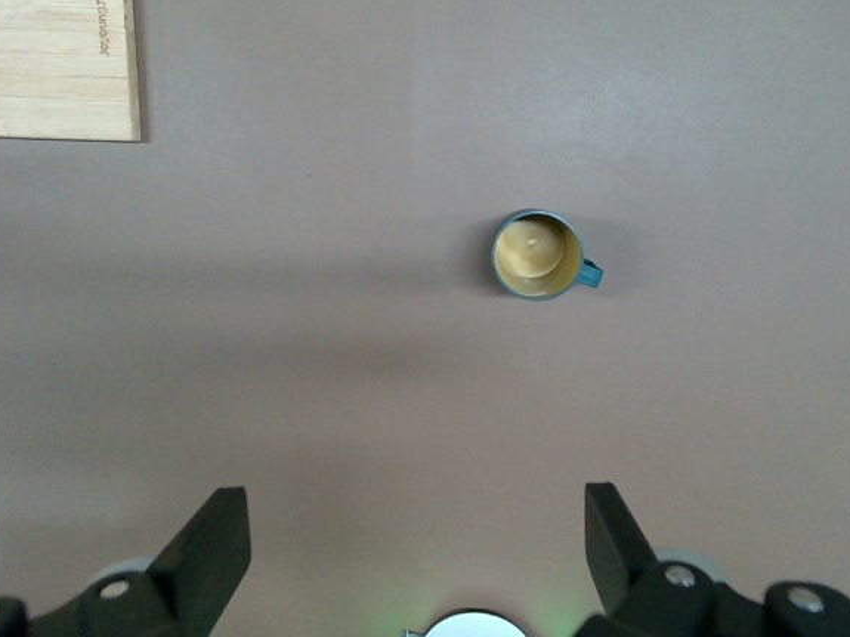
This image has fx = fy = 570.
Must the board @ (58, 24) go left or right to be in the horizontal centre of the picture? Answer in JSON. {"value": "right"}
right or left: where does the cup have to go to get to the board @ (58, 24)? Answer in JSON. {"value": "left"}
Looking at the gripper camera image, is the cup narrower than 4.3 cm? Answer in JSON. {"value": false}
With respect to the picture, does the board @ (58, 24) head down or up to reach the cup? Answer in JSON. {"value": "down"}
